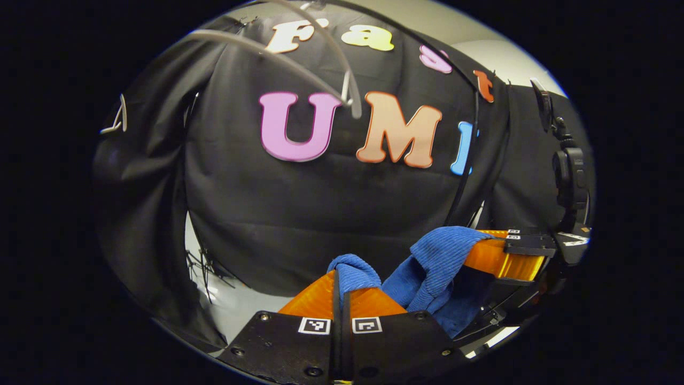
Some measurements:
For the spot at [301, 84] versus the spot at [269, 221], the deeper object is the spot at [269, 221].
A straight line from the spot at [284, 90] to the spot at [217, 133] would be 326mm long.
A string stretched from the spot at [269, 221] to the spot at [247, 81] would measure 662mm.
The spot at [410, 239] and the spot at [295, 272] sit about 602mm from each other.
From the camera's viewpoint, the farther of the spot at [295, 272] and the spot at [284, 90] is the spot at [295, 272].
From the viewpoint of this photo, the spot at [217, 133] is 509mm away.
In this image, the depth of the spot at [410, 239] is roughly 794mm.
